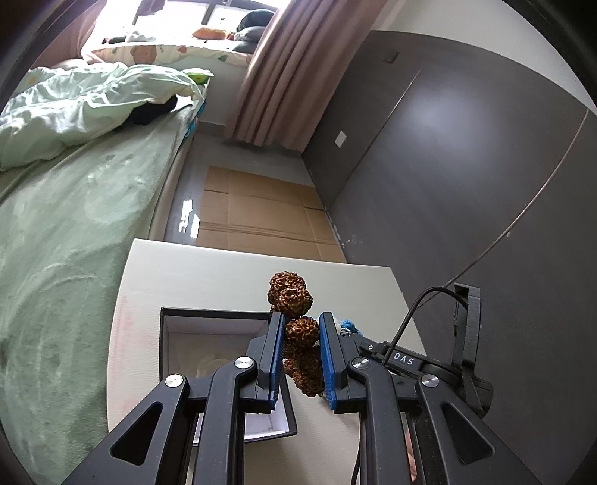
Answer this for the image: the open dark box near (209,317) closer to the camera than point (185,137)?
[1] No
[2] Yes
[2] Yes
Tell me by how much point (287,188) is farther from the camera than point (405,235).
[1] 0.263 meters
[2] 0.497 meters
[2] 0.497 meters
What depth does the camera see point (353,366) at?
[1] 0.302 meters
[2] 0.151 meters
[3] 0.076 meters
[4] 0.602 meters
[3] 0.076 meters
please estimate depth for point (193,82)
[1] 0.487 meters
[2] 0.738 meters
[1] 0.487 meters
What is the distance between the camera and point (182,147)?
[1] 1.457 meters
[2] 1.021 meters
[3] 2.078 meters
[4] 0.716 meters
[4] 0.716 meters
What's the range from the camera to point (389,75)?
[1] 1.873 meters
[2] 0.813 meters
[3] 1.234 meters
[2] 0.813 meters
